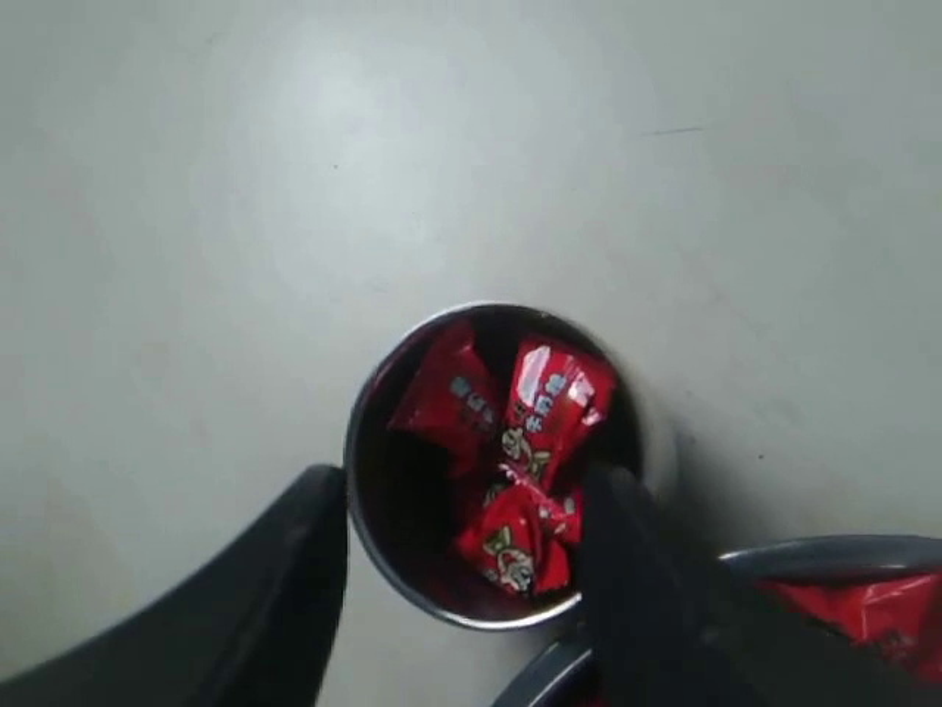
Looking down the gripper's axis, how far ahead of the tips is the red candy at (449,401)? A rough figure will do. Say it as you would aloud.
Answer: four centimetres
